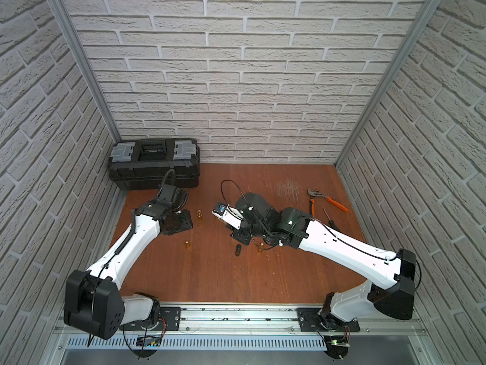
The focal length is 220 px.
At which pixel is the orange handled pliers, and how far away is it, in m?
(316, 193), 1.087 m
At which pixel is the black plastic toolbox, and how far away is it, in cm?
(142, 163), 99.0 cm
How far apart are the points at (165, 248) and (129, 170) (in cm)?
38.0
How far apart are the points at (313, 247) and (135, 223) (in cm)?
40.7
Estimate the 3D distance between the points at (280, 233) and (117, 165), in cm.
79.3
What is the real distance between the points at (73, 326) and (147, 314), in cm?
24.1
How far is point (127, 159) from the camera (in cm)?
99.6
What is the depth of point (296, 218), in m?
0.497
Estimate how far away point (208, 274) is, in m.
0.856
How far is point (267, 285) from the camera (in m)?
0.832
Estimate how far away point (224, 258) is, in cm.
89.5
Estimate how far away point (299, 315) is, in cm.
76.2
